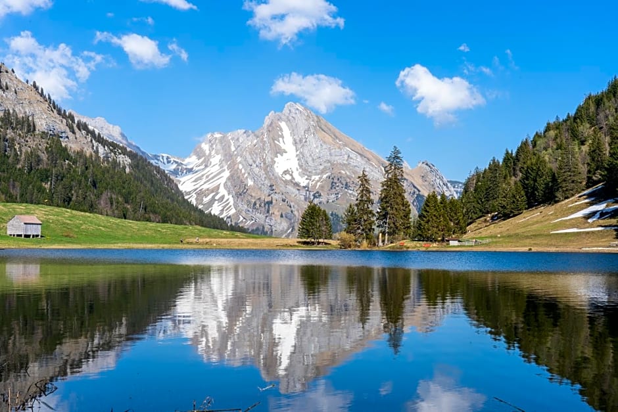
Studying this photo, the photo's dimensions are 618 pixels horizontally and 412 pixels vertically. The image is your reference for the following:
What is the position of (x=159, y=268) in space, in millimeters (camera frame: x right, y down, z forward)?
(-21362, 8920, 77625)

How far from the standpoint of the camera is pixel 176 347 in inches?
1017

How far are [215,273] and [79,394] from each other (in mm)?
52478

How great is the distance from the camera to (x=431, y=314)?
1451 inches

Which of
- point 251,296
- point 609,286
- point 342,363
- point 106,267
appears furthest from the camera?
point 106,267

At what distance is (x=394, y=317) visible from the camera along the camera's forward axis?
35.3m

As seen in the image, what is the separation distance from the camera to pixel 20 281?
5394 cm

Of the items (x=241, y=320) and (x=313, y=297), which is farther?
(x=313, y=297)

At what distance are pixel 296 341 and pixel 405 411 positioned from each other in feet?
35.6

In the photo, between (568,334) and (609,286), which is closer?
(568,334)

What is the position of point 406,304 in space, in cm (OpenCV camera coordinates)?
(748, 755, 4162)

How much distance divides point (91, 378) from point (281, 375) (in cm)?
711

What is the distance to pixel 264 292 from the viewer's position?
1933 inches

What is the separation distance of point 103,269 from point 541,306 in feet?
186

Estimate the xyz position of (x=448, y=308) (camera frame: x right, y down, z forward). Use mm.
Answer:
(10186, 7477, 39625)

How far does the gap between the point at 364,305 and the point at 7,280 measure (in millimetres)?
37155

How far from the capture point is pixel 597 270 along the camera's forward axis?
74.3 metres

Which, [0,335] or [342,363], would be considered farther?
[0,335]

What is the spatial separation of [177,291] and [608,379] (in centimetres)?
3617

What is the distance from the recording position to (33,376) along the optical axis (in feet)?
66.8

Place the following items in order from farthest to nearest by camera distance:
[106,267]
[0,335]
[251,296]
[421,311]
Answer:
[106,267]
[251,296]
[421,311]
[0,335]

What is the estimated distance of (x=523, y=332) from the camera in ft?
98.6

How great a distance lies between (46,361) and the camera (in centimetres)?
2250
